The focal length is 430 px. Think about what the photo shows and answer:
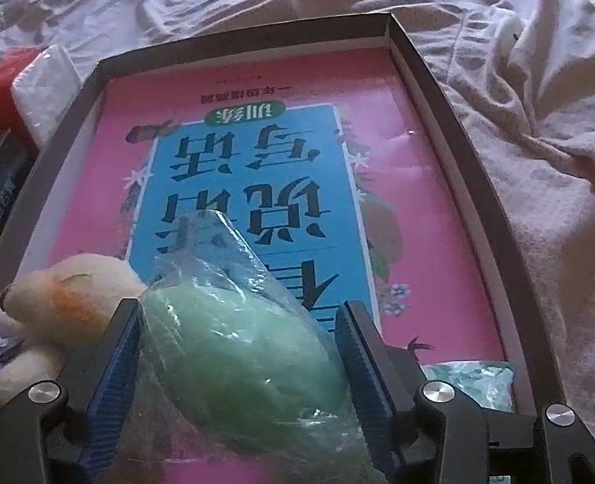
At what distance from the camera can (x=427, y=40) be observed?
0.295 m

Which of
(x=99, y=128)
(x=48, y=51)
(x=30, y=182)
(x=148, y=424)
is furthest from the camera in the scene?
(x=99, y=128)

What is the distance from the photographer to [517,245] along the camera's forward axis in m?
0.144

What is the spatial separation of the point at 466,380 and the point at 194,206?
156mm

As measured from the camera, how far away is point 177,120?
265 millimetres

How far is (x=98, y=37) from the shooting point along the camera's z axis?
40.5 centimetres

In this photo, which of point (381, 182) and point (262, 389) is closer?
point (262, 389)

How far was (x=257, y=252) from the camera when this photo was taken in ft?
0.638

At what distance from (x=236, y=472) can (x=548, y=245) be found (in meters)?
0.146

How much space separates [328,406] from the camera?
0.097 metres

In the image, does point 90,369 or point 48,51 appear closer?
point 90,369

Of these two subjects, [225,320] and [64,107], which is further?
[64,107]

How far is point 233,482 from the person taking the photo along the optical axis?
0.133 metres

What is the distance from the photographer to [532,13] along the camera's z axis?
0.278m

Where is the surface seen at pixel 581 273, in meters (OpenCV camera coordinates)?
(0.125, 0.017, 0.158)

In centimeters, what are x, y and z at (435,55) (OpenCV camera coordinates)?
(10.5, -13.2, 28.1)

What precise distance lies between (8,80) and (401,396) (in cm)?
25.1

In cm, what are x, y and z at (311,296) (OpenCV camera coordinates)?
(0.6, 2.3, 17.9)

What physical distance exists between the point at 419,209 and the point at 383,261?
0.035 meters

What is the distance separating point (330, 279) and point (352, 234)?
2.6 cm

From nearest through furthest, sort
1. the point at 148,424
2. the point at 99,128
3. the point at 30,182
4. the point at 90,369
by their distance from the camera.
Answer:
the point at 90,369 → the point at 148,424 → the point at 30,182 → the point at 99,128

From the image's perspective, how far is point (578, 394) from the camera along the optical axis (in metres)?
0.135
